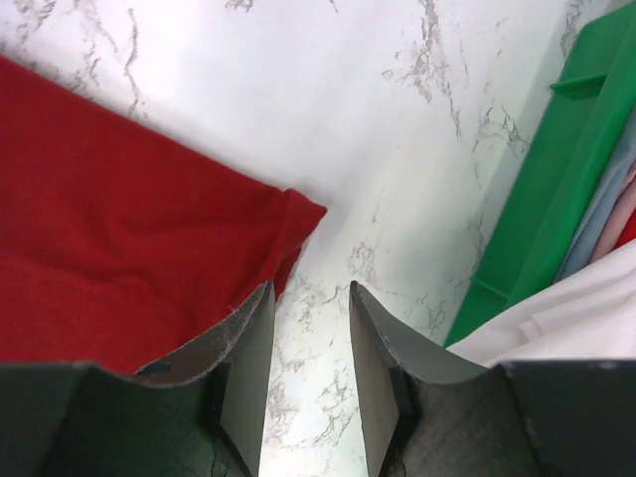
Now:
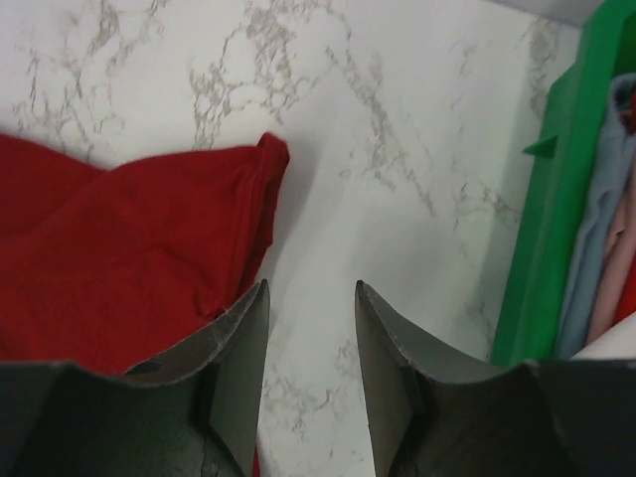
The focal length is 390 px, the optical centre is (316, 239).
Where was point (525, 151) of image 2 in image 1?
[547, 87]
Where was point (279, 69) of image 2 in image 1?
out of view
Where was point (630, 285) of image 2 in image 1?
[633, 217]
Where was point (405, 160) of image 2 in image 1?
[445, 73]
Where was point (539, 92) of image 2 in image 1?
[570, 31]
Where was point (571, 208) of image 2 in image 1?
[605, 146]
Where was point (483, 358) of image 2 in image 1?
[471, 268]
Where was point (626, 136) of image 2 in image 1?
out of view
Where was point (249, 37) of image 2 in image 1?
out of view
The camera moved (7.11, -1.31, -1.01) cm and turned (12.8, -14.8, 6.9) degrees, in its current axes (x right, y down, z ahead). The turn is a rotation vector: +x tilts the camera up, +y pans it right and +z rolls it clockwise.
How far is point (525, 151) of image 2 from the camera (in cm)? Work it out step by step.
Same point in image 1: (547, 87)
Lens distortion: small
Corrected for the turn = (547, 87) rotated by (-12.8, 14.8, -6.9) degrees = (666, 125)
Shift in x = 666 − 525 = 141 px
Pixels from centre = 666 − 316 = 350 px
Depth = (focal length × move right − pixels from centre × move ahead) / shift = (390 × 7.11 − 350 × (-1.01)) / 141 = (2772.9 − (-353.5)) / 141 = 3126.4 / 141 = 22.2 cm
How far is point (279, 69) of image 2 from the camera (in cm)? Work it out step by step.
Same point in image 1: out of view, so can't triangulate
Estimated depth ≈ 23.0 cm
